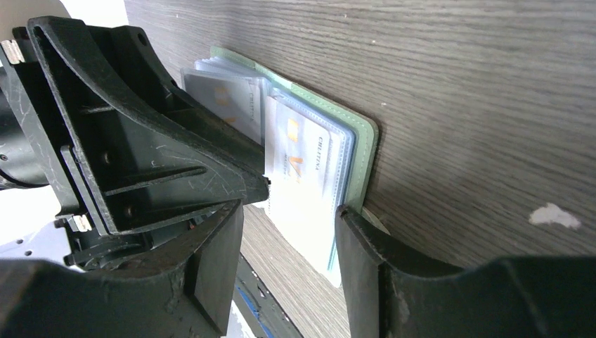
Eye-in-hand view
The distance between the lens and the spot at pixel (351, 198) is 5.5 inches.
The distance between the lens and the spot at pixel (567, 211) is 3.1 inches.
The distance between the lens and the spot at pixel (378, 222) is 5.4 inches.
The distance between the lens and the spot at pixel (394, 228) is 5.2 inches.
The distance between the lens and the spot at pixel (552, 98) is 2.9 inches.
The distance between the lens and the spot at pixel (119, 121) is 5.7 inches.
